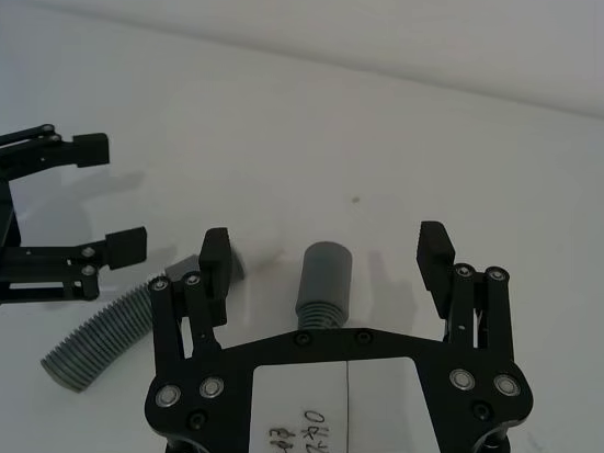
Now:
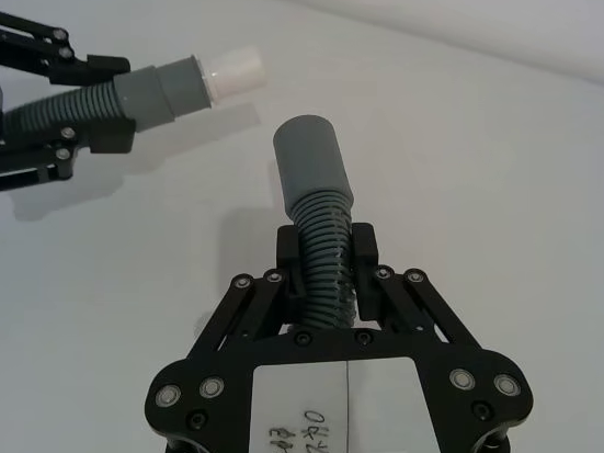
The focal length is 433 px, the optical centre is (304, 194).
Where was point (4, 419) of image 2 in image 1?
out of view
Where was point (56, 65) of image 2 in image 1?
moved
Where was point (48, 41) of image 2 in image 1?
moved
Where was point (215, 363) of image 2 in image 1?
on the gripper
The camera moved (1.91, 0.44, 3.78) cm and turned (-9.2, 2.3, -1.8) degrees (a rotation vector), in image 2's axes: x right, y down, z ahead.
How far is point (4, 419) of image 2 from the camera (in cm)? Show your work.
Same point in image 1: out of view, so can't triangulate
Depth ≈ 16.5 cm
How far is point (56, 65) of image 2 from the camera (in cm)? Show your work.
Same point in image 1: it moved, so can't triangulate
Depth ≈ 16.3 cm
